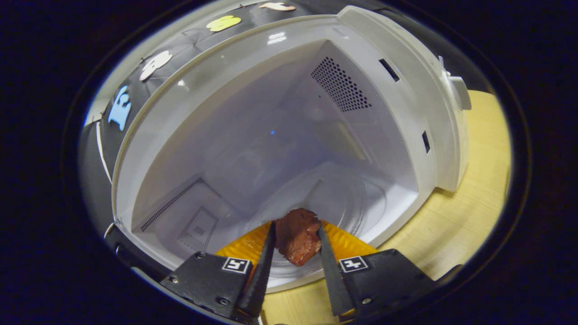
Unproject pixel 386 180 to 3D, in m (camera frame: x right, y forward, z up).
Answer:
(0.123, 0.157, -0.021)

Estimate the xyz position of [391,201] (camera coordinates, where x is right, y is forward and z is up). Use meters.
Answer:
(0.114, 0.130, -0.046)

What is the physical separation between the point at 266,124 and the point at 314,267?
1.026ft

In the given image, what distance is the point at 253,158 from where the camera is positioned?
1.115 ft

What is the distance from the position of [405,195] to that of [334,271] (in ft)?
0.409

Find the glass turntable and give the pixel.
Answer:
(334, 198)

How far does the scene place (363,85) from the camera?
0.085 m

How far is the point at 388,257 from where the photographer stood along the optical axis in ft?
0.177

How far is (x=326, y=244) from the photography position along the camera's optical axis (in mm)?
91

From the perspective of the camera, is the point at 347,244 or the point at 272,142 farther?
the point at 272,142

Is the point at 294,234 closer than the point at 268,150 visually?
Yes

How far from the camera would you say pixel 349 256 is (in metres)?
0.071

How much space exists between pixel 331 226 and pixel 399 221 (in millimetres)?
81

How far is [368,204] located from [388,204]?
2.7 cm

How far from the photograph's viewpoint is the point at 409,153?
95 millimetres

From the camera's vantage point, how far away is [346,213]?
163 mm

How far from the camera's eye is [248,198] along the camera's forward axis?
0.359 metres

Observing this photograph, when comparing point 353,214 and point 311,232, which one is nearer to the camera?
point 311,232
